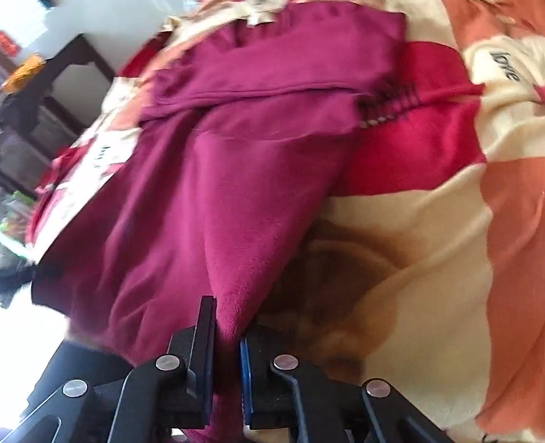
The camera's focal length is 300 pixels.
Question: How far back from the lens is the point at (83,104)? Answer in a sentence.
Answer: The point at (83,104) lies at roughly 192.9 cm from the camera.

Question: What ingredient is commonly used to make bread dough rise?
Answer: Yeast

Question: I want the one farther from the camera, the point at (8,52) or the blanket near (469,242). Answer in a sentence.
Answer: Of the point at (8,52) and the blanket near (469,242), the more remote from the camera is the point at (8,52).

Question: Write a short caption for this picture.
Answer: A robotic gripper holds a maroon garment over a bed with a colorful patterned cover.

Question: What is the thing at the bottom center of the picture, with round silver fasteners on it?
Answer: It is your black gripper, with its two fingers closed around some fabric.

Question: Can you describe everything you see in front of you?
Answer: A maroon piece of clothing is pinched in a black gripper and stretches away across a soft surface. Beneath it is a cover patterned in cream, red, orange and brown, with a printed word near the upper right. The background at the left is blurry, with some dark furniture and a pale floor.

